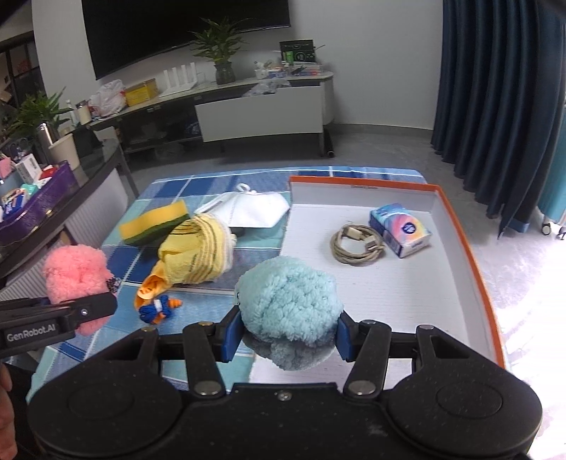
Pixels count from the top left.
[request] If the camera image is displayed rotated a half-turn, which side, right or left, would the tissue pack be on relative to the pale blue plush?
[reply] left
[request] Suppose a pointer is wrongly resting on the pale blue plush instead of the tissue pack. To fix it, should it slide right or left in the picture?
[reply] right
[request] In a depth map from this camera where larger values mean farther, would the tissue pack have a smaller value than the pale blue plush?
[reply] no
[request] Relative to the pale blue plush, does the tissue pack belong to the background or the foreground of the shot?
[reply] the background
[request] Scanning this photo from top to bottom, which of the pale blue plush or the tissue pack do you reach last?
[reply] the pale blue plush
